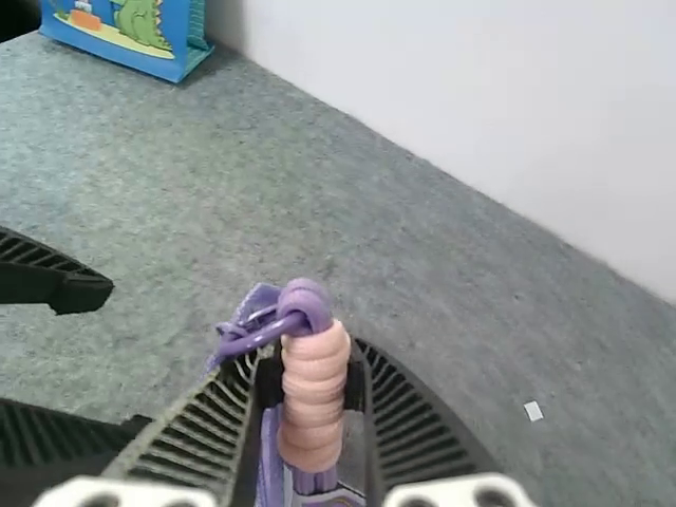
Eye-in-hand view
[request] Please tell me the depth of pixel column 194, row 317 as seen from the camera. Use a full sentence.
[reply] Pixel column 194, row 317 lies at roughly 38.8 cm from the camera.
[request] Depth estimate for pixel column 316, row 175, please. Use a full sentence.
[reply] The image puts pixel column 316, row 175 at a depth of 48.9 cm.
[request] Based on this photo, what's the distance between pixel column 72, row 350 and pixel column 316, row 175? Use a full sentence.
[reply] The estimated distance from pixel column 316, row 175 to pixel column 72, row 350 is 26.6 cm.
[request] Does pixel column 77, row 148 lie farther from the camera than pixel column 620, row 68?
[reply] yes
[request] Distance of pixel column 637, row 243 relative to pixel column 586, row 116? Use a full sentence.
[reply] The direct distance between pixel column 586, row 116 and pixel column 637, row 243 works out to 13.8 cm.
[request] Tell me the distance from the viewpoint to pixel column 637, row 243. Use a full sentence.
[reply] Along the camera's viewing axis, pixel column 637, row 243 is 47.6 cm out.
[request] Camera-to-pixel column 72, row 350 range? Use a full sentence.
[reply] The camera is separated from pixel column 72, row 350 by 36.4 cm.
